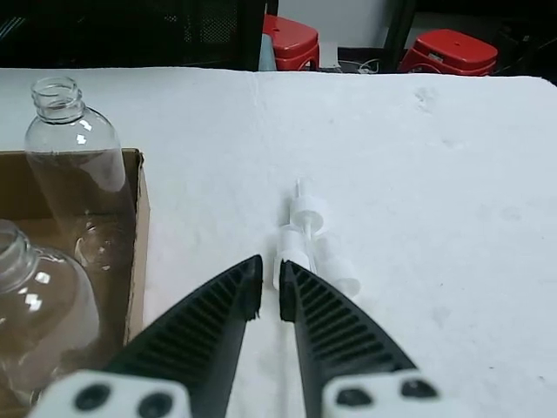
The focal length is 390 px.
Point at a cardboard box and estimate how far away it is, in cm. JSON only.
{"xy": [23, 205], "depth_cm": 26.1}
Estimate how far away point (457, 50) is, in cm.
156.8
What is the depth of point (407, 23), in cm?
211.2
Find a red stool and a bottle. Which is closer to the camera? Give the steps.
Red stool: at (444, 51), depth ≈ 155.3 cm
Bottle: at (72, 145), depth ≈ 18.5 cm
Depths: 18.5 < 155.3
Answer: bottle
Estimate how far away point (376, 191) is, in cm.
33.0
